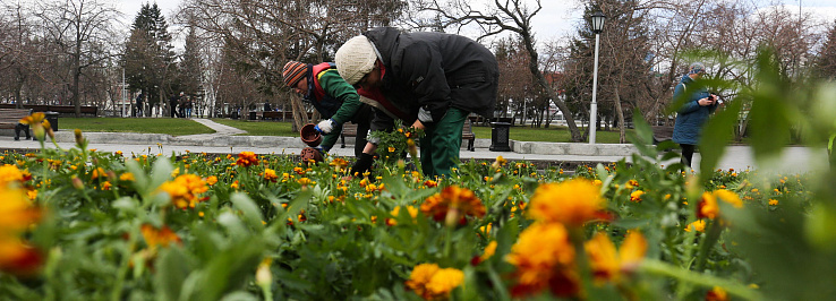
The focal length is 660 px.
distance camera the bending person near (421, 87)
(in m) Answer: It's about 3.92 m away.
what is distance of the green trousers to the camera
(in m) Answer: Maybe 4.11 m.
Q: distance between the green trousers near (442, 143) and the bending person near (421, 87)? (in m) Answer: Straight line: 0.40 m.
Quick one: depth of the spot at (399, 52)? (in m) Answer: About 3.88 m from the camera.
What depth would a depth sensor at the camera report for the spot at (783, 242)? (in m) Answer: Roughly 1.86 m from the viewpoint.
